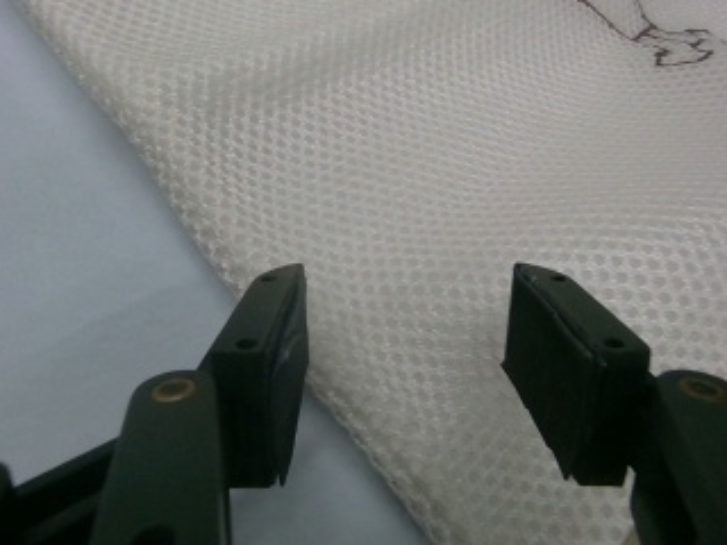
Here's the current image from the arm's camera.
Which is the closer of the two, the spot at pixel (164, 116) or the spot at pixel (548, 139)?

spot at pixel (164, 116)

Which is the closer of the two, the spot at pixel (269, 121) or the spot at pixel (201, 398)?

spot at pixel (201, 398)

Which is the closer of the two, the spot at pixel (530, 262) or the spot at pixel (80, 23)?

spot at pixel (530, 262)

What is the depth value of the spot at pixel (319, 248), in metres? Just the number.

0.131

